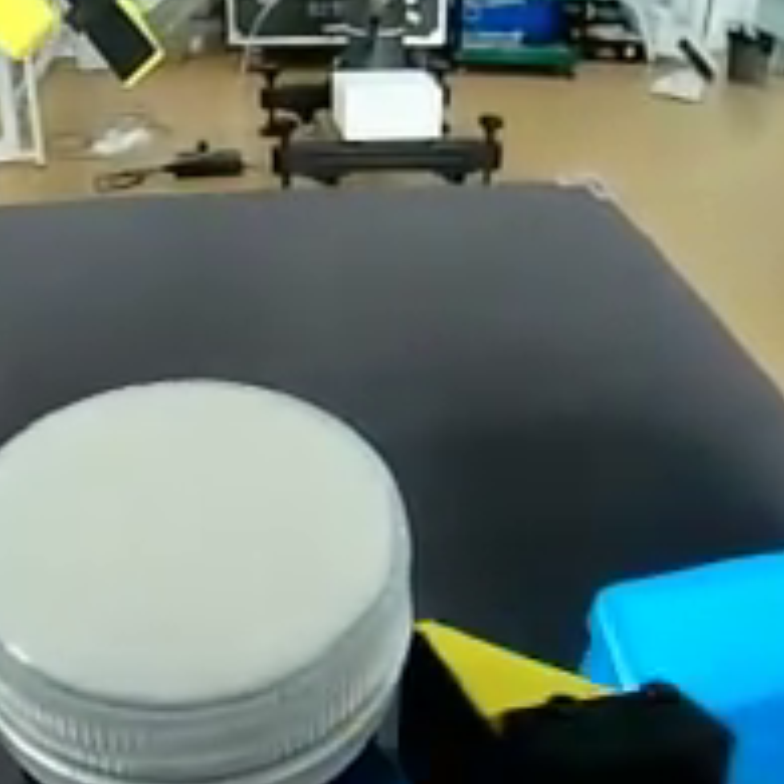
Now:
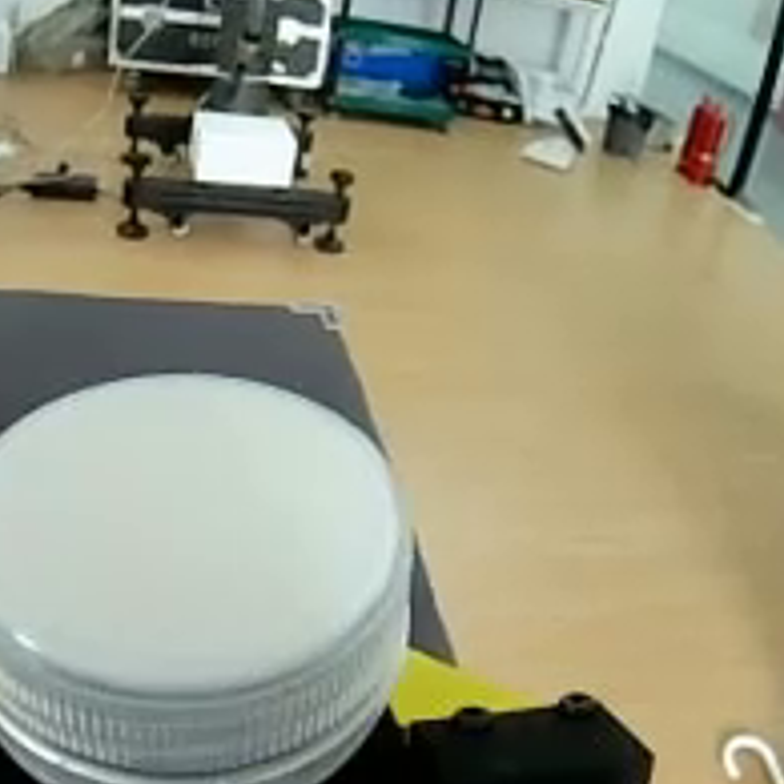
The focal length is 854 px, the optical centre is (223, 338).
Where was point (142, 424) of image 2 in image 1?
moved
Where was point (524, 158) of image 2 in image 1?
[655, 94]
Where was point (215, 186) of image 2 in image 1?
[366, 145]
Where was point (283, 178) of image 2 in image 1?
[432, 130]
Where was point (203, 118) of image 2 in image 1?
[342, 78]
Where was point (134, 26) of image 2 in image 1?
[251, 3]
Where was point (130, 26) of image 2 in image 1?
[247, 3]
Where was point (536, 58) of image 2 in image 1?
out of view
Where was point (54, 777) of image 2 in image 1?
on the gripper
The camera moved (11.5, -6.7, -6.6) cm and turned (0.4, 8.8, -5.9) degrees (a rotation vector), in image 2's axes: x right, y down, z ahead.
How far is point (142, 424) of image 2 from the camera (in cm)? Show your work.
Match in image 1: it moved, so can't triangulate
Estimated depth ≈ 8.5 cm
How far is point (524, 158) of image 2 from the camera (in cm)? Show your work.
Match in image 1: (655, 94)
Lens distortion: too large to triangulate
Estimated depth ≈ 365.0 cm
